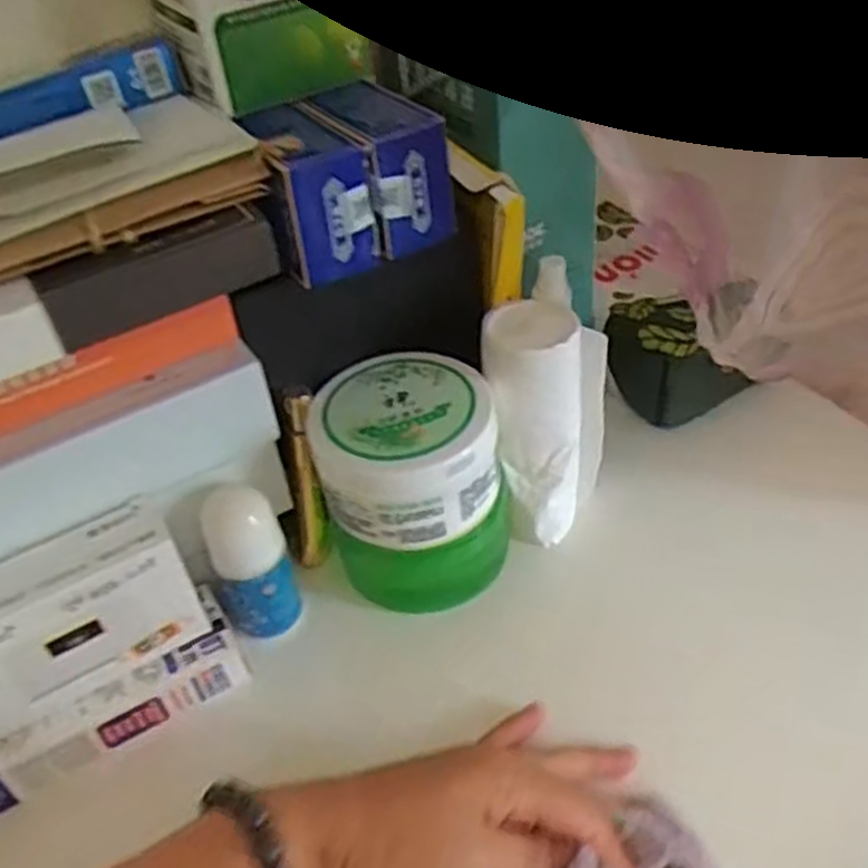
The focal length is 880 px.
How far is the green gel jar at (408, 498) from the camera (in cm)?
47.4
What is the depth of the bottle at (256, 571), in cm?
45.7
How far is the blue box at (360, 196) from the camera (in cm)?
43.6
